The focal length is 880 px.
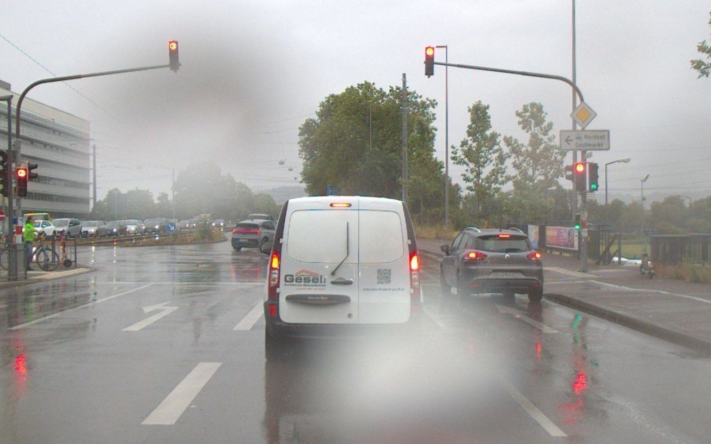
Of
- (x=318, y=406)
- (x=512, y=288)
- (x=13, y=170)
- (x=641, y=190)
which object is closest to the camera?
(x=318, y=406)

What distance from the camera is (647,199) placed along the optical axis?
86.5 feet

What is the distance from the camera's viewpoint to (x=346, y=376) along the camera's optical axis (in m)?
9.18

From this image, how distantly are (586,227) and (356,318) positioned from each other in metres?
18.8

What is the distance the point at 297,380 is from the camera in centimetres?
908

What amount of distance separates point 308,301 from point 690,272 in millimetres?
15084

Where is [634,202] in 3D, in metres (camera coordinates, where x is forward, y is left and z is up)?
(26.46, -8.44, 0.55)

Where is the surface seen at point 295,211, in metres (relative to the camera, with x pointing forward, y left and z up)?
(9.45, 0.64, 0.10)

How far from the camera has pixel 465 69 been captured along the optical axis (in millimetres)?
26996

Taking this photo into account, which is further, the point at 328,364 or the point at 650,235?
the point at 650,235

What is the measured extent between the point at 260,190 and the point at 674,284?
45.2 ft

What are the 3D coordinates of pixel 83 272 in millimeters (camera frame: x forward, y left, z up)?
(27024, 8336, -1465)

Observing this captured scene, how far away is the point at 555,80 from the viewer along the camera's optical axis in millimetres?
26740

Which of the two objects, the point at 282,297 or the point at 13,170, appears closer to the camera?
the point at 282,297

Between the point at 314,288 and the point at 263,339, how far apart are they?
745mm

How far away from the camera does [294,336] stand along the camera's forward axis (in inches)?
367

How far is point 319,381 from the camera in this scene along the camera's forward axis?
9235 mm

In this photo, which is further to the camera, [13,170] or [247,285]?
[13,170]

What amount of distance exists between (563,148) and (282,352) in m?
19.0

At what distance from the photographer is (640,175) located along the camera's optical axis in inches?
1038

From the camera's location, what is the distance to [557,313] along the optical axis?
26.8 m

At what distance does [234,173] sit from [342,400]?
255 centimetres

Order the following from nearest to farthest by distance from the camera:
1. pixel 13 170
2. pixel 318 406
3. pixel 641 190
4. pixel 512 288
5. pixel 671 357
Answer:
pixel 318 406, pixel 671 357, pixel 512 288, pixel 13 170, pixel 641 190
